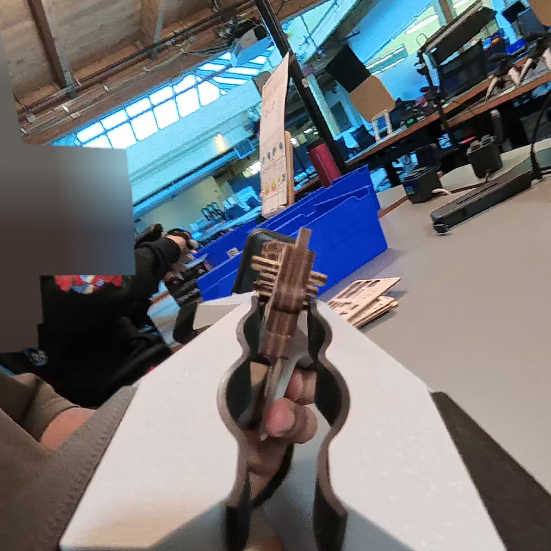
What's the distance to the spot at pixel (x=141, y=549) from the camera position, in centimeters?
5.8cm.
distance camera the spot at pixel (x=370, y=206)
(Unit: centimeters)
69.4cm.
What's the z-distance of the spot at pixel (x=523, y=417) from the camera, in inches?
9.1in.
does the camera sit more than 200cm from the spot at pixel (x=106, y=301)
No.
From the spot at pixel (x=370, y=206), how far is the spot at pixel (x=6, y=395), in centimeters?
53.9cm.
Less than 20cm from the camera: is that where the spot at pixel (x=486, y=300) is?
No.
